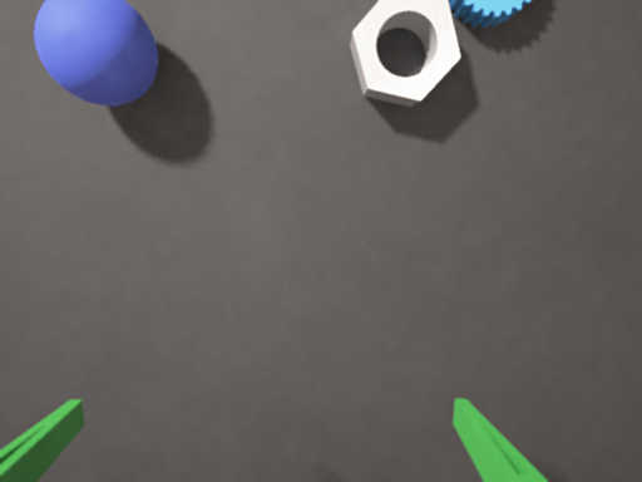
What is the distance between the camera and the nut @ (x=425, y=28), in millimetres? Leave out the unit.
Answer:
161
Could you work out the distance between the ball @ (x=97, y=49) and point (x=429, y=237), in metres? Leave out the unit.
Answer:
0.159
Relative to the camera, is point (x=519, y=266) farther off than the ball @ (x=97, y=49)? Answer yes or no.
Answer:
Yes
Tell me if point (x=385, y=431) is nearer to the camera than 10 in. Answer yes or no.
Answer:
Yes
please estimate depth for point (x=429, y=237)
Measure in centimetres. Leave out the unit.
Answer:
19.1
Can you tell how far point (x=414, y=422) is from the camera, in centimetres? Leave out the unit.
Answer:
21.3
